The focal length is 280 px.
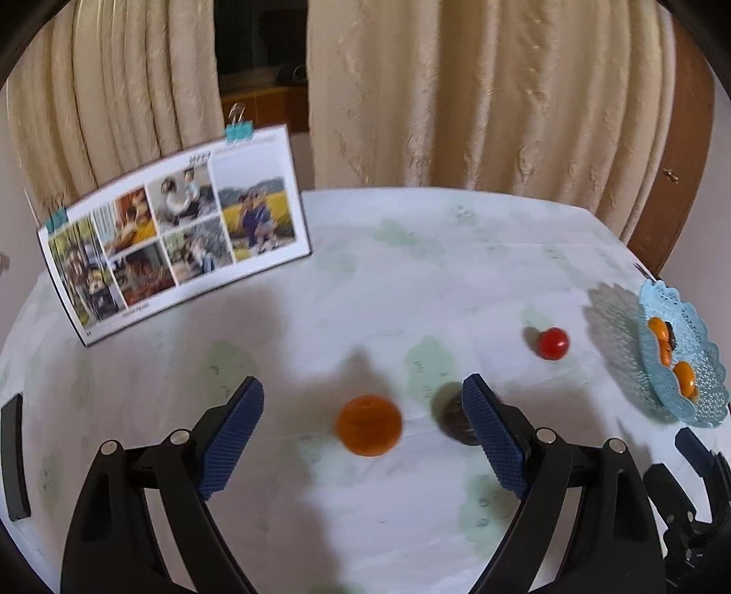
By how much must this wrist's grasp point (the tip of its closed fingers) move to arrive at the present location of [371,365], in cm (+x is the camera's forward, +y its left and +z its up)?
(7.5, -0.7, -1.3)

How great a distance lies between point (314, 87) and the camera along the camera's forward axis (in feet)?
1.245

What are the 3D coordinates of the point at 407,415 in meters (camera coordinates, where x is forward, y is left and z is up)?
(0.179, -0.030, -0.077)

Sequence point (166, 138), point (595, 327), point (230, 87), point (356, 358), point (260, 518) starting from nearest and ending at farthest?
1. point (260, 518)
2. point (356, 358)
3. point (595, 327)
4. point (166, 138)
5. point (230, 87)

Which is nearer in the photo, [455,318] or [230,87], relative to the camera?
[455,318]

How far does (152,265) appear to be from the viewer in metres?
0.214

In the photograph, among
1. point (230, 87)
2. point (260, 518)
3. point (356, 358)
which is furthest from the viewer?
point (230, 87)

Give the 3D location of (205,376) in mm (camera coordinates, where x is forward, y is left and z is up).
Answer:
(191, 124, -59)

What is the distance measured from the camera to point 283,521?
124mm

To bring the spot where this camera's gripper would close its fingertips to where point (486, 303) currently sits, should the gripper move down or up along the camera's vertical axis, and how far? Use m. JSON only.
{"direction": "up", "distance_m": 0.033}

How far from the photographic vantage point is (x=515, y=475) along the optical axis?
0.061 metres

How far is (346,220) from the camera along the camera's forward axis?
34.5cm

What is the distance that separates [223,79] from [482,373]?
810 mm

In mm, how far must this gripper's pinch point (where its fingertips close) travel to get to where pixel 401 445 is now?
71

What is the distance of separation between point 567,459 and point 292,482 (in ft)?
0.493

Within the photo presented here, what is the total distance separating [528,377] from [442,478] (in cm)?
11.0

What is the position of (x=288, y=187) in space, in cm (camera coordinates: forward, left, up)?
(25.6, 7.3, 11.3)

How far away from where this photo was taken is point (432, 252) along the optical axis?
305 millimetres

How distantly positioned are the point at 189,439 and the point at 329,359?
146mm

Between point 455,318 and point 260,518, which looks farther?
point 455,318

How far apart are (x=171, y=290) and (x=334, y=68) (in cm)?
48.4

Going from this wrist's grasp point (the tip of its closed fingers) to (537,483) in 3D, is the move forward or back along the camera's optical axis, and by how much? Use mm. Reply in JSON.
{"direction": "back", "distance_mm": 81}

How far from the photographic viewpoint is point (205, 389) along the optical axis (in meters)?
0.183

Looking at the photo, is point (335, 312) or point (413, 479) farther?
point (335, 312)

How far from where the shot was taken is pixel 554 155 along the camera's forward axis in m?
0.588

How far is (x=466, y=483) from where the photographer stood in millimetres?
143

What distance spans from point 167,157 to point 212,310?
0.502 ft
